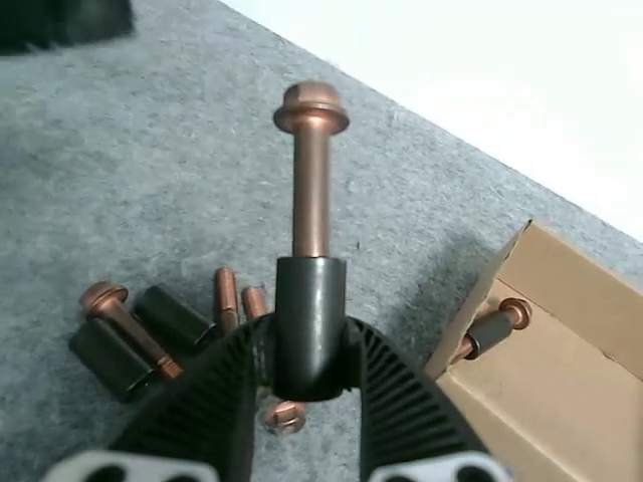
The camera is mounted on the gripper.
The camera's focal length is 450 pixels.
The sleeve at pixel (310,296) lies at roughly 4 in from the camera.
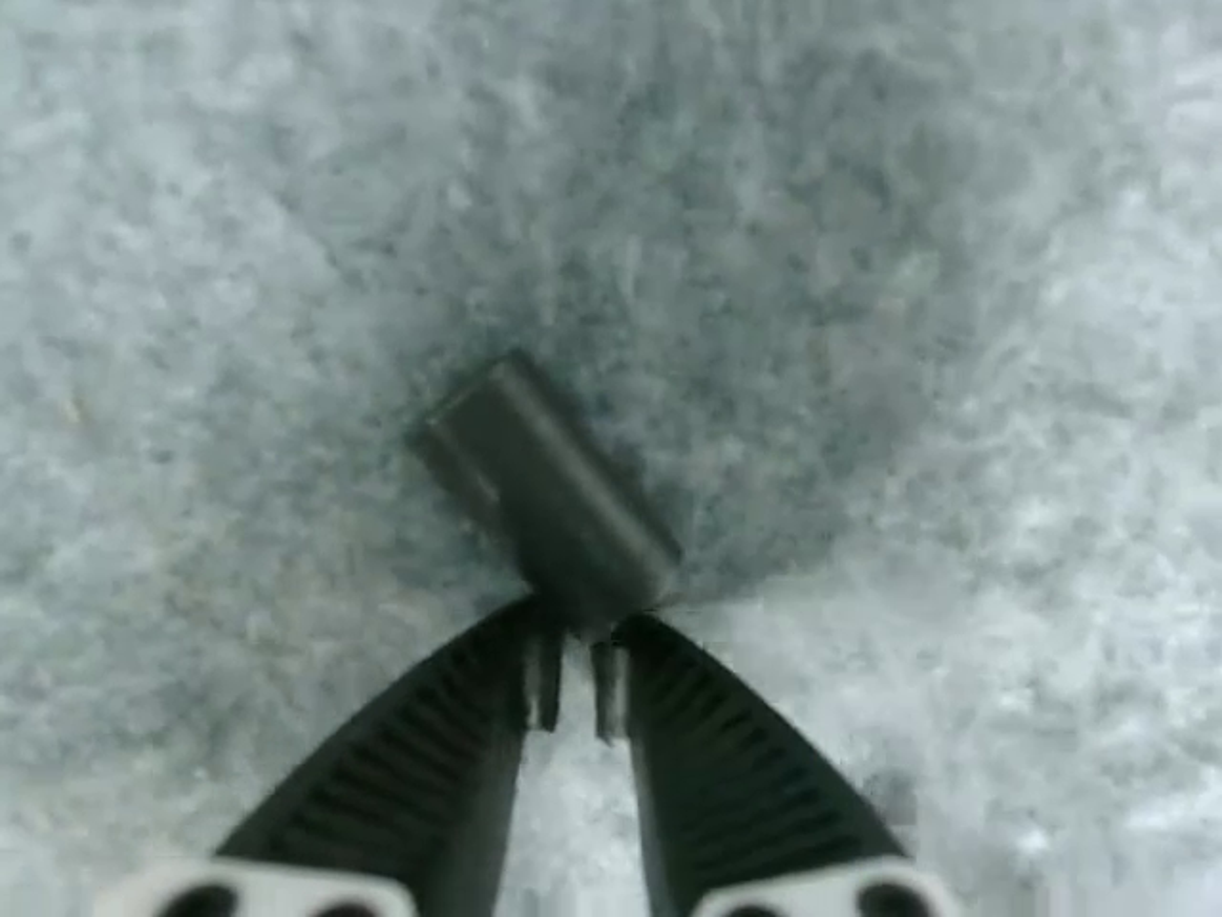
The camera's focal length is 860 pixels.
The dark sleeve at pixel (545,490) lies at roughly 4 in from the camera.
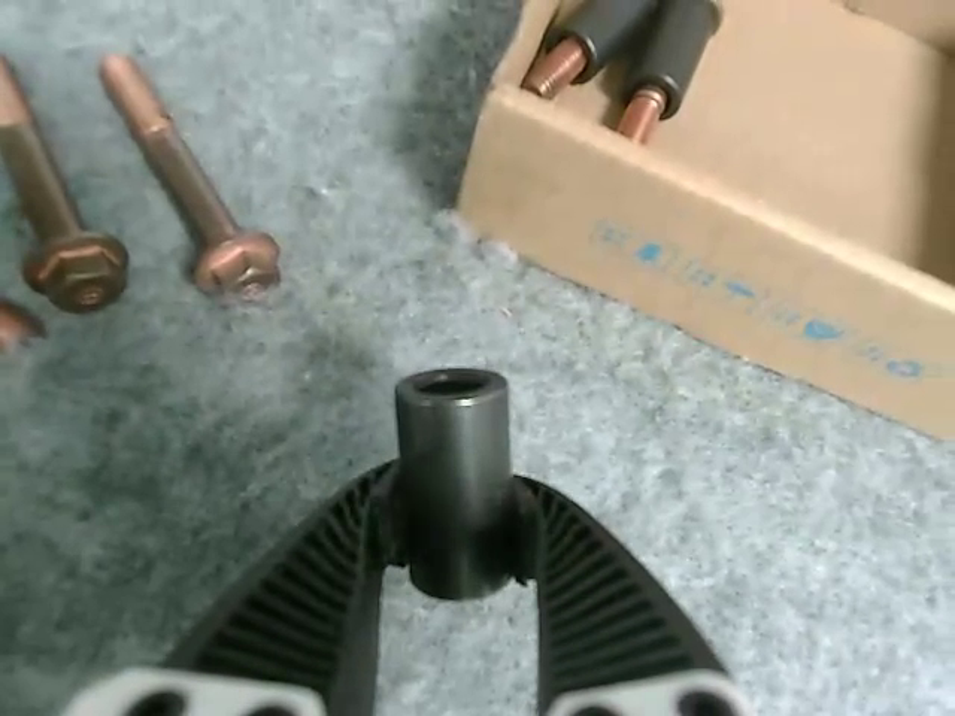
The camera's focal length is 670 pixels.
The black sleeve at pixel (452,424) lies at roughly 4 in from the camera.
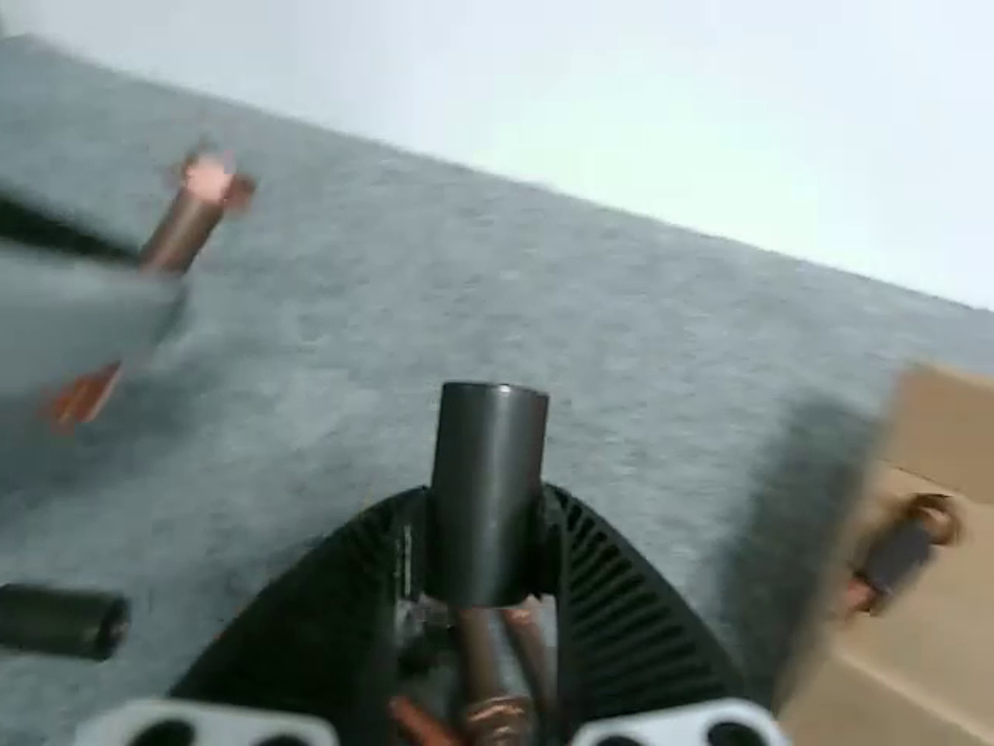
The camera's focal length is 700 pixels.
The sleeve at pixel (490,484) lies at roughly 5 in from the camera.
